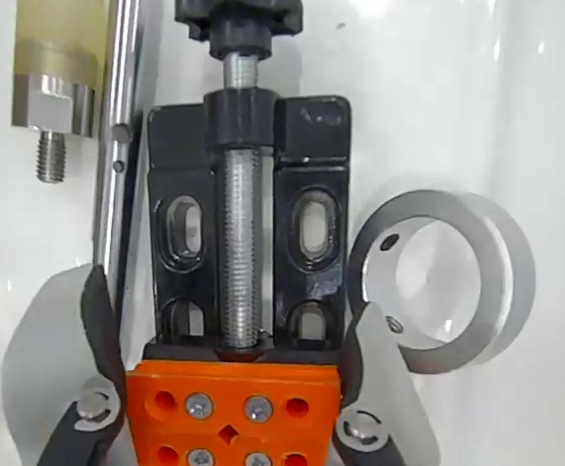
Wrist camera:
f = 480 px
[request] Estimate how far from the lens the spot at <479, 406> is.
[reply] About 15.6 cm.
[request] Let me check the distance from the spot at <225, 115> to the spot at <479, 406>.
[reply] About 12.2 cm.
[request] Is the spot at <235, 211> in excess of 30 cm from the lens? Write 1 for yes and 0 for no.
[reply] 0
